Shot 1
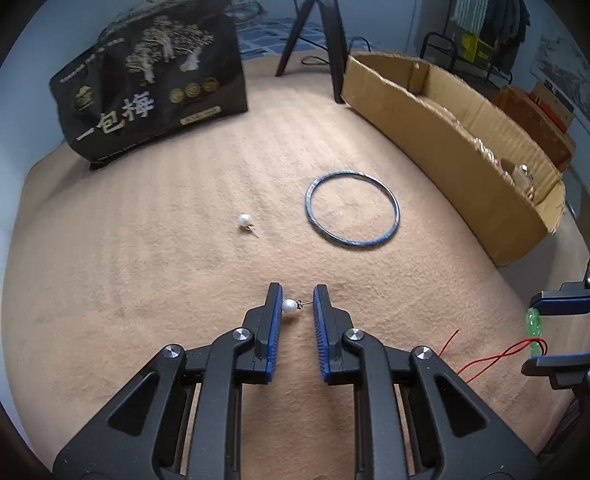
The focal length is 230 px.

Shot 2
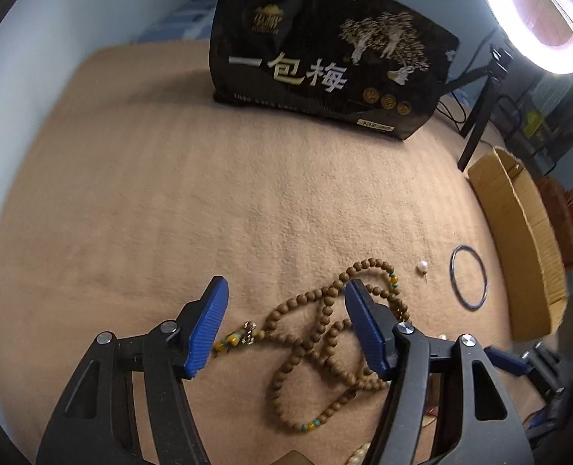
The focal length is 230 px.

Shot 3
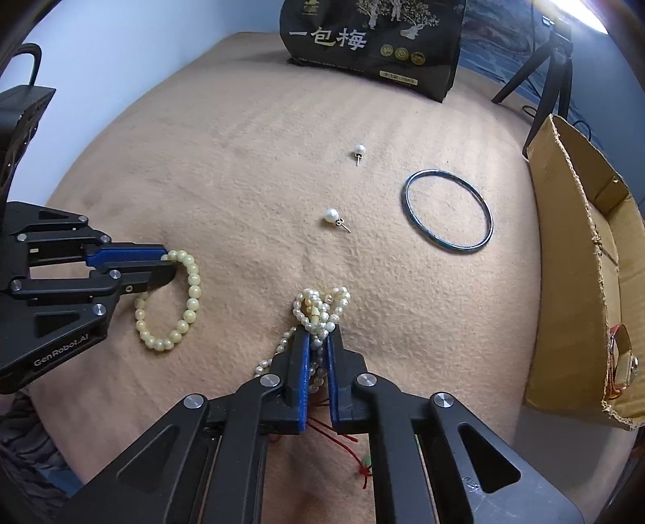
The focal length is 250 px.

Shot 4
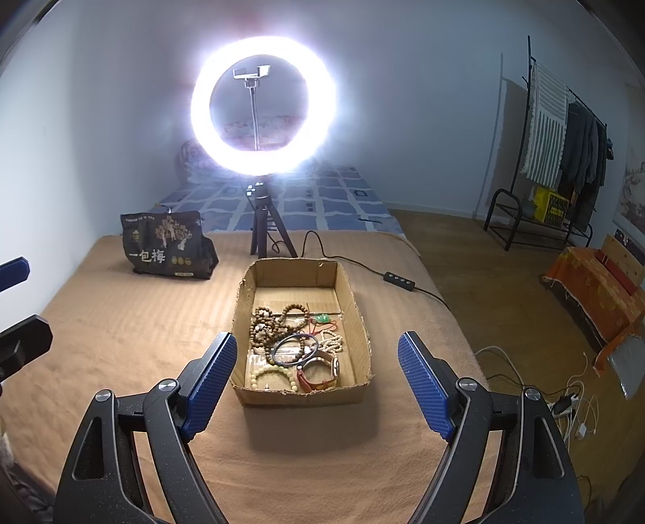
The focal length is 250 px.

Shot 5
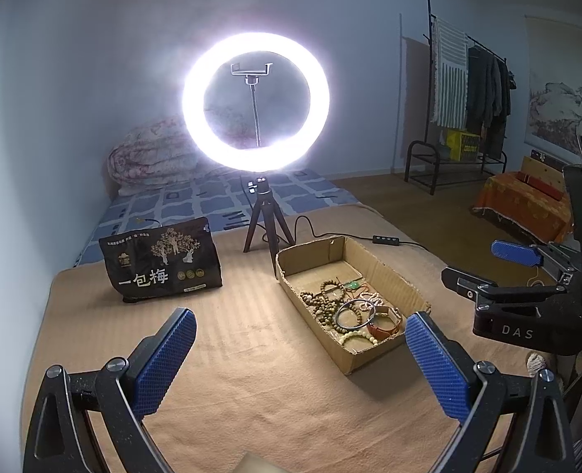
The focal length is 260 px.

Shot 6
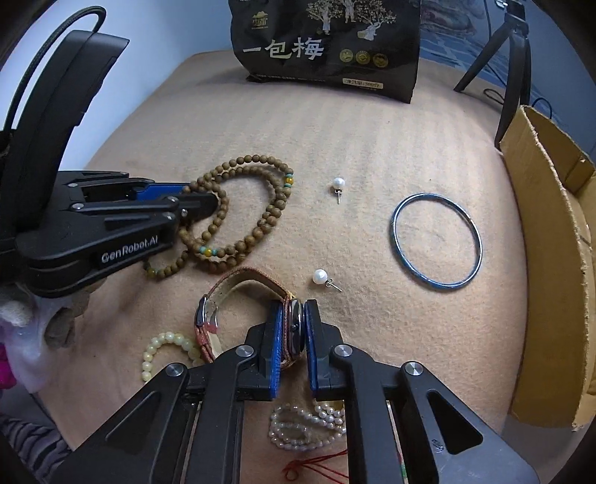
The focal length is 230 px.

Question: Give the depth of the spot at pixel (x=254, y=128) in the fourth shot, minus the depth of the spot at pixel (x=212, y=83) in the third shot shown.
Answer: 118 mm

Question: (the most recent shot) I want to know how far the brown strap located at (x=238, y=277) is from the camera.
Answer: 128 mm

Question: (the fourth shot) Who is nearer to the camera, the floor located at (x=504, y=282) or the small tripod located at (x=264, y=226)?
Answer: The small tripod

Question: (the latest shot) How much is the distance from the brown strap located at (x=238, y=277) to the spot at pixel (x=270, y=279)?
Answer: 20 mm

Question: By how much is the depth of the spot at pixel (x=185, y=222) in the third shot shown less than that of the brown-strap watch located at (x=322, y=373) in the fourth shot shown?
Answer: 167 mm

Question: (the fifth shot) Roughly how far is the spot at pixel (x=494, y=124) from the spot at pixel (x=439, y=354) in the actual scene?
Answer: 2705 mm

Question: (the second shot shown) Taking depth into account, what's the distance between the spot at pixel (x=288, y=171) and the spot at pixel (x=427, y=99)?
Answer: 175 mm

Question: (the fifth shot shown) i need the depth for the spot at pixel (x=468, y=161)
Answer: 1870 mm

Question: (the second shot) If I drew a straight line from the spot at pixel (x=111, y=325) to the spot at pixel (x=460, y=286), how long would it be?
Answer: 289 mm

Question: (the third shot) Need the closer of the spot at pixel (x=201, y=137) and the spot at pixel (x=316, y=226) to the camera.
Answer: The spot at pixel (x=316, y=226)

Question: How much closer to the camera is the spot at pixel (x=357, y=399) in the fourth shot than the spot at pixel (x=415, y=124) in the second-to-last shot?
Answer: 1751 mm

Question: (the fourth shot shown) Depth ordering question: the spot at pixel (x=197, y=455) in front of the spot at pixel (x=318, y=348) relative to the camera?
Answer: Yes

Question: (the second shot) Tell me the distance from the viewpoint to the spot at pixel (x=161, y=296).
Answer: 126 mm

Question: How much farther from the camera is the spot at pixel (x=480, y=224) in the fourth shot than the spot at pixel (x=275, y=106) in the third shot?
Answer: 1522 mm

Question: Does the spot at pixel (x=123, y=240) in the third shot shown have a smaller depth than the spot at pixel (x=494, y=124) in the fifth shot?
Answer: Yes

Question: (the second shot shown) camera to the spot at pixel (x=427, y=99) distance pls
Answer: 183 mm

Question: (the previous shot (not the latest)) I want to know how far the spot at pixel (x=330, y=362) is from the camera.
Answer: 345 mm

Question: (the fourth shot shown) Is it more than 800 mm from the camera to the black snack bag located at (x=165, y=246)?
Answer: No

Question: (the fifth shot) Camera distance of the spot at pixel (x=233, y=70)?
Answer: 369 mm

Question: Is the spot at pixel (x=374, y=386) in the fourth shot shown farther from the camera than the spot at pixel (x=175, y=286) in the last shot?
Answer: Yes

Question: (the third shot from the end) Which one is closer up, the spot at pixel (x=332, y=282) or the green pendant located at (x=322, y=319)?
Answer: The green pendant located at (x=322, y=319)

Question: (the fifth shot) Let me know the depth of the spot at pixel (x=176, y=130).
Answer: 1002 mm

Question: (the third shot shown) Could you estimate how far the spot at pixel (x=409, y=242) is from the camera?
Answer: 139 mm

